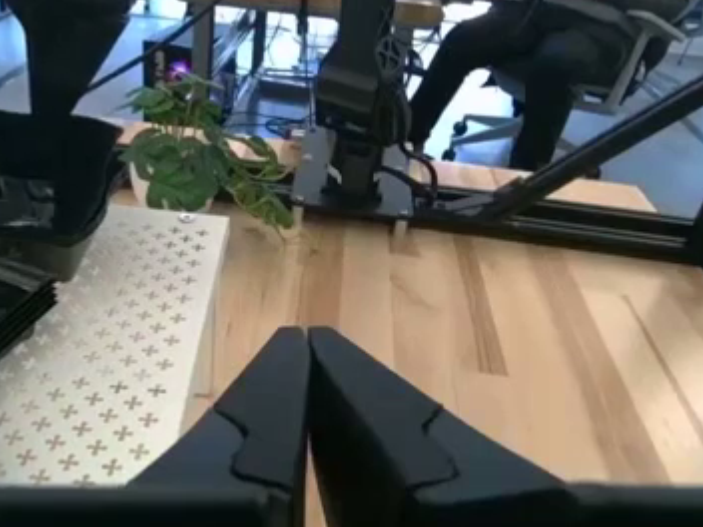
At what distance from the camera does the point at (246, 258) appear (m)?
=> 0.598
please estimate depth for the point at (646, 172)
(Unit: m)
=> 2.977
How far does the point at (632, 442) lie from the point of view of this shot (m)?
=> 0.482
